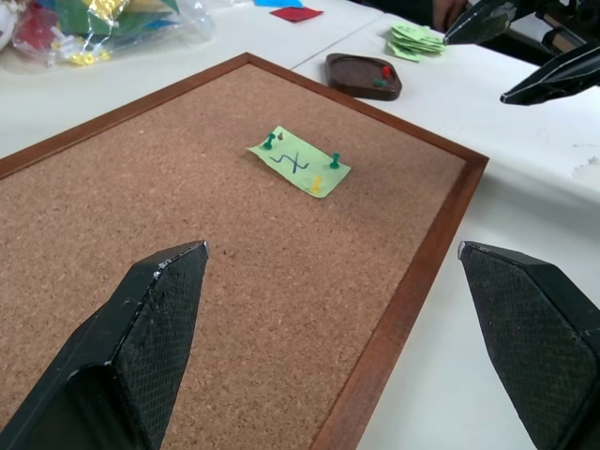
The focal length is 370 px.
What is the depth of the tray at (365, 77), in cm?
44.6
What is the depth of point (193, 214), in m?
0.26
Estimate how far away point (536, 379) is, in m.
0.07
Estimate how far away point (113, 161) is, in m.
0.28
